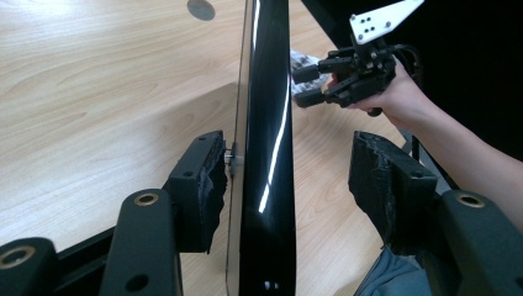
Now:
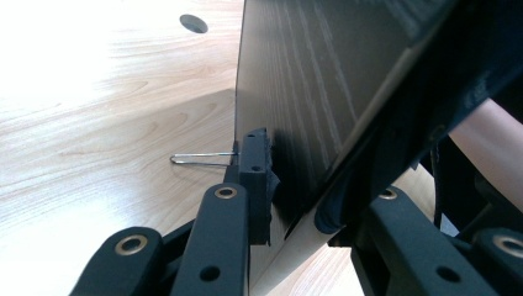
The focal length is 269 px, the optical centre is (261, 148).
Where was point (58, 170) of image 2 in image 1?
[90, 175]
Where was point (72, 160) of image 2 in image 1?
[100, 166]
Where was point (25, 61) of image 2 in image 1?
[52, 72]
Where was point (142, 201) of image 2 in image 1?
hidden
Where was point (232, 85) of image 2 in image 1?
[235, 79]
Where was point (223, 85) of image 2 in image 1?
[228, 79]
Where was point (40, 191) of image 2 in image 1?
[79, 193]
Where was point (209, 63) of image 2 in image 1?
[214, 56]
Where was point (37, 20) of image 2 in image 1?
[56, 25]
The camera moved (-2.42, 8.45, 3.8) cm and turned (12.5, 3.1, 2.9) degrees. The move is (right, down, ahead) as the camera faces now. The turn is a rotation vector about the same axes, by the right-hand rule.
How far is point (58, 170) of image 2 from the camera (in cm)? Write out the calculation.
Match in image 1: (90, 175)
Lens distortion: small
With the camera's turn undone = (90, 175) rotated by (-12.5, -3.1, -2.9) degrees = (62, 249)
Disparity in y = 249 - 170 = 79 px
Pixels from centre = 249 - 148 = 101 px
Depth = (focal length * move down - pixels from centre * move ahead) / disparity = (269 * 8.45 - 101 * 3.8) / 79 = (2273.05 - 383.8) / 79 = 1889.25 / 79 = 23.9 cm
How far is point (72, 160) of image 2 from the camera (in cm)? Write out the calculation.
Match in image 1: (100, 166)
Lens distortion: small
With the camera's turn undone = (100, 166) rotated by (-12.5, -3.1, -2.9) degrees = (75, 238)
Disparity in y = 238 - 160 = 78 px
Pixels from centre = 238 - 148 = 90 px
Depth = (focal length * move down - pixels from centre * move ahead) / disparity = (269 * 8.45 - 90 * 3.8) / 78 = (2273.05 - 342) / 78 = 1931.05 / 78 = 24.8 cm
